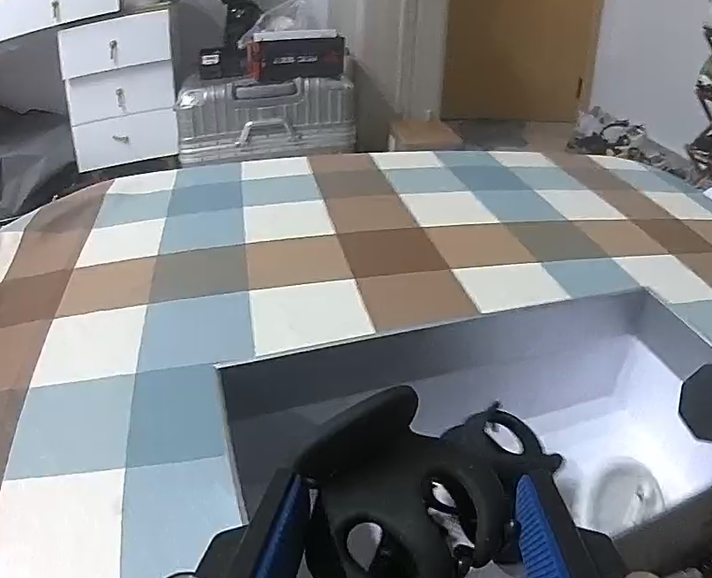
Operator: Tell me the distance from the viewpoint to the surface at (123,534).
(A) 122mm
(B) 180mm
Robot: B
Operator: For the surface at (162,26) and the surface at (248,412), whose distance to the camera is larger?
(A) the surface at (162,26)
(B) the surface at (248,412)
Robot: A
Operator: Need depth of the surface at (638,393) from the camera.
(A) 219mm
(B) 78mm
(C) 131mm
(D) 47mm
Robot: A
